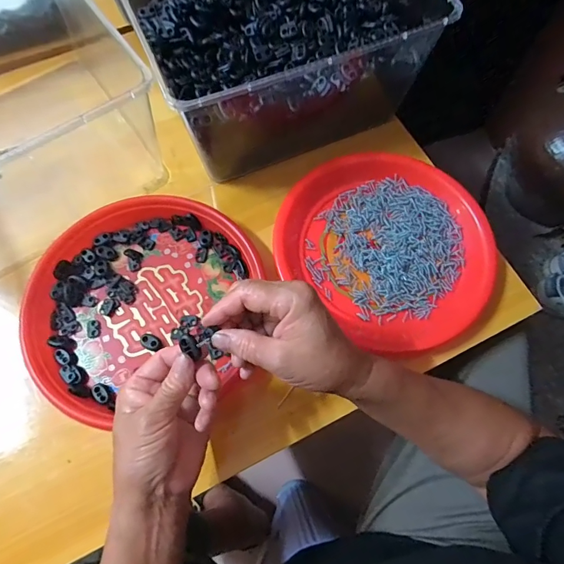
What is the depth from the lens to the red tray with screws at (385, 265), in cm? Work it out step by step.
Edge pixels: (272, 253), (498, 253)
Actual size across the view ≈ 24.4 cm
Apparent size = 498 − 272 = 226 px
Focal length ≈ 390 px
Depth = focal length × actual size ÷ apparent size = 390 × 24.4 ÷ 226 = 42.1 cm
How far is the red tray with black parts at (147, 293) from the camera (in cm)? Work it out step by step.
Edge pixels: (39, 390), (221, 212)
Actual size across the view ≈ 25.6 cm
Apparent size = √((221 − 39)² + (390 − 212)²) = 255 px
Depth = focal length × actual size ÷ apparent size = 390 × 25.6 ÷ 255 = 39.2 cm
